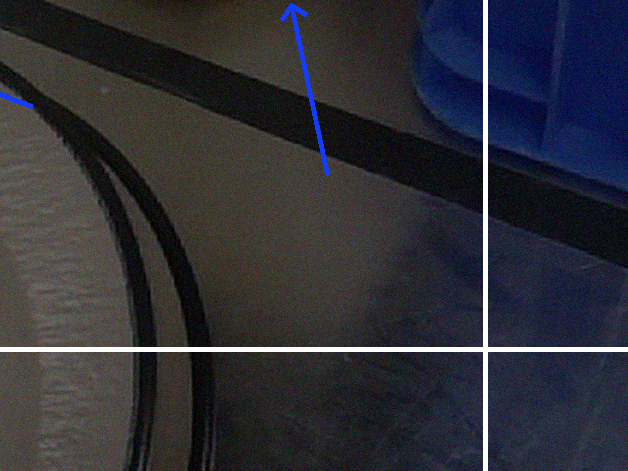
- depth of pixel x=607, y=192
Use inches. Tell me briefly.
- It's roughly 12.2 in from the lens.
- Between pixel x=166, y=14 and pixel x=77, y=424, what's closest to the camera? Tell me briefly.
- Pixel x=77, y=424, it seems.
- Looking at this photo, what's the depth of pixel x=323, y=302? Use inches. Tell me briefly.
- About 12.1 in.
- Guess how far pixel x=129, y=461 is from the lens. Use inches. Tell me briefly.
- That's 9.0 in.
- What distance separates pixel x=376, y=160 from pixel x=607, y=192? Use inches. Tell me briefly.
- It comes to 2.6 in.
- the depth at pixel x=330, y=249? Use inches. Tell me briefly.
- About 12.4 in from the camera.
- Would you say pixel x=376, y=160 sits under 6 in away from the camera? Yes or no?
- no
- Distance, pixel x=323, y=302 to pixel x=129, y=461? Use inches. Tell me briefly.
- Around 3.7 in.
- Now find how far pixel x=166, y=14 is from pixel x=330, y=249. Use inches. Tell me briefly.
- Somewhere around 4.1 in.
